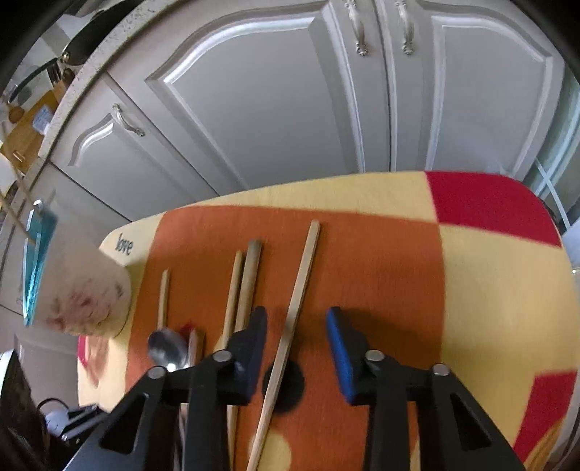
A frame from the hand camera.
The nearer to the camera, of the point at <299, 141> and the point at <415, 200>, is the point at <415, 200>.
The camera's distance to the point at <218, 262> comes out to 167 millimeters.
The picture puts the point at <358, 300> at a depth of 124 millimeters.
The point at <455, 270> lies at roughly 109 millimeters from the camera.
Going straight from the point at <311, 396> to the point at <415, 200> covers 142 millimeters.
The camera depth at the point at <311, 396> is 111 millimeters.
The range from the camera to the point at <303, 319> is 130 millimeters.
